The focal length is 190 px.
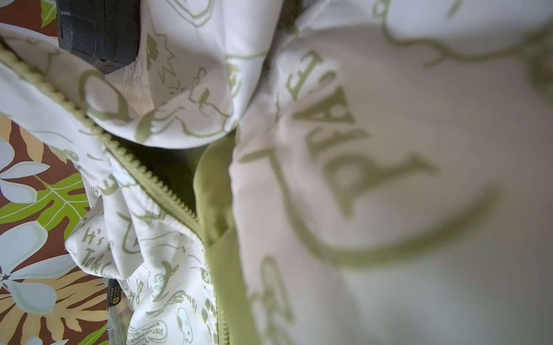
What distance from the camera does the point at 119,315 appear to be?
531 millimetres

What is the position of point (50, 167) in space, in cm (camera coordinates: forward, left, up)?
(46.8, 54.2, 1.0)

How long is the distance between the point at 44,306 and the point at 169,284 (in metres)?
0.701

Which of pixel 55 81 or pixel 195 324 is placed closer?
pixel 55 81

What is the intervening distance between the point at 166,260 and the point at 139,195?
0.061 metres

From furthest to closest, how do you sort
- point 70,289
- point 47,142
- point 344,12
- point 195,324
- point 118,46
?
point 70,289 → point 118,46 → point 195,324 → point 47,142 → point 344,12

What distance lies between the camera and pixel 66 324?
57.1 centimetres

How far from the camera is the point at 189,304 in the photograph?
7.10 inches

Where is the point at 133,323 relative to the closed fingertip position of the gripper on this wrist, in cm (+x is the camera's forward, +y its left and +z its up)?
(11.3, 15.3, -10.1)

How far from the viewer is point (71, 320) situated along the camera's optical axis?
57.7 cm

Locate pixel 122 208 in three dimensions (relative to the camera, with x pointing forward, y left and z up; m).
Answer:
(0.117, 0.093, -0.021)

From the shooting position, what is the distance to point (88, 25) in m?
0.204

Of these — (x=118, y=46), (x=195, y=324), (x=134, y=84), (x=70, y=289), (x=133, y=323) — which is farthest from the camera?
(x=70, y=289)

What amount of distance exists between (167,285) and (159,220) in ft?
0.283

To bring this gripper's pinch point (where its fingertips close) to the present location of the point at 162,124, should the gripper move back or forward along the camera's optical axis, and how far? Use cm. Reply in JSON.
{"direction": "back", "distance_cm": 2.4}

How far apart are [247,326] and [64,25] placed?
12.45 inches

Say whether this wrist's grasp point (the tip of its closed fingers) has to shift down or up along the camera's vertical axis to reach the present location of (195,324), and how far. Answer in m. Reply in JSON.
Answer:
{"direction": "down", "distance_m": 0.081}

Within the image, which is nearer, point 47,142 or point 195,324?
point 47,142

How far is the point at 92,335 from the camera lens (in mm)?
628

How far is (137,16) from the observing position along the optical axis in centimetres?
23.2

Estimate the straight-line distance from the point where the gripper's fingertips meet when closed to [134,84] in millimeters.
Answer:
312

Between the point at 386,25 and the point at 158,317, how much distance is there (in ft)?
0.959

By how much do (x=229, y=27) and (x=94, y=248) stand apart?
20.5 centimetres

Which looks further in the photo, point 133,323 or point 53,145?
point 133,323

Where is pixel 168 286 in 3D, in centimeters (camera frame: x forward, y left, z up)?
(15.9, 8.8, -8.8)

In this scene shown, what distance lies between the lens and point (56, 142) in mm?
100

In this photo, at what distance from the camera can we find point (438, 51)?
5.3 cm
